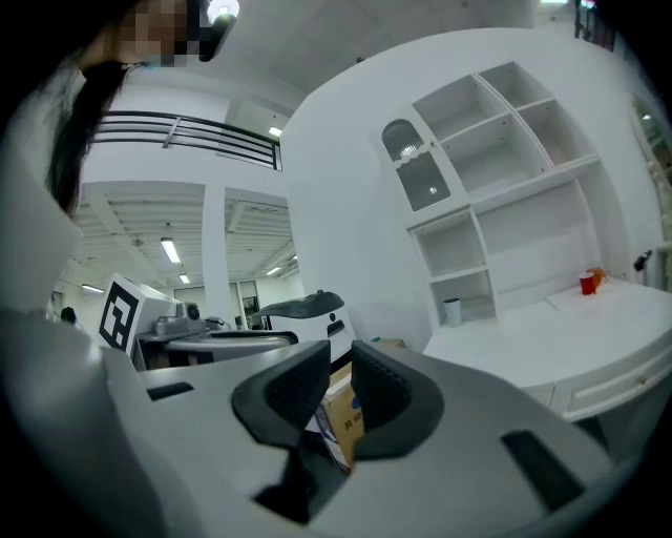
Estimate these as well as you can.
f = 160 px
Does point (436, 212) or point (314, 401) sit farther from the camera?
Point (436, 212).
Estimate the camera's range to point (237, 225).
2.41m.
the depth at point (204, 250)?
1.14m.
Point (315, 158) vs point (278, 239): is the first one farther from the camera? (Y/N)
N.
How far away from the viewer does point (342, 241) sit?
1.30m.
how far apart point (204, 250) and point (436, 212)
1.68m.
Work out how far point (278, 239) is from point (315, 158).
2.38m.
